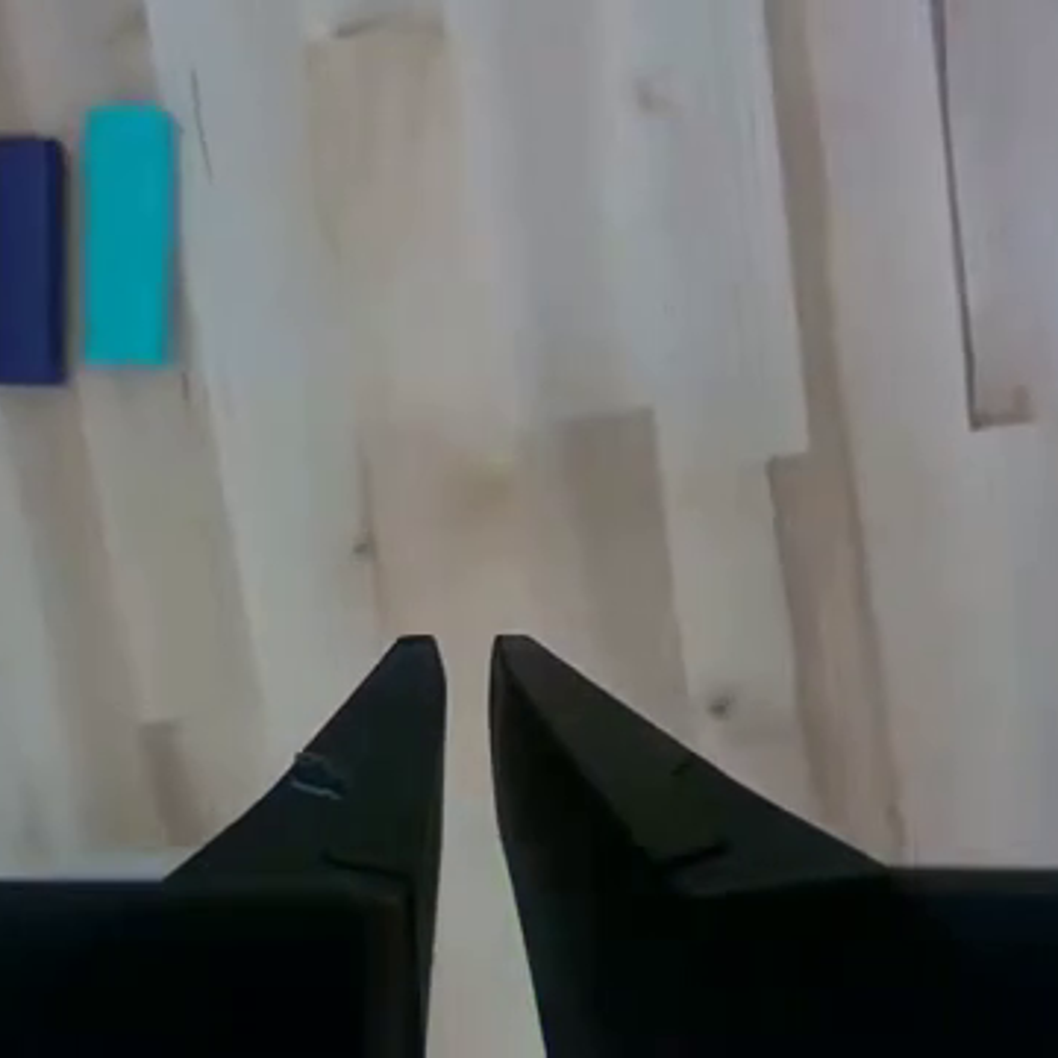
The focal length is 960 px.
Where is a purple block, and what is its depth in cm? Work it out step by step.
Position in the image: (22, 160)
Opposite edges: (22, 136), (22, 383)
Span in the image = 383 - 136 = 247 px
Real span ≈ 7.4 cm
Depth = focal length * real span / span in the image = 960 * 7.4 / 247 = 28.8 cm
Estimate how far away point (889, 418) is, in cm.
27.5
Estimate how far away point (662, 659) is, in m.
0.294
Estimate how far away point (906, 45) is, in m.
0.261
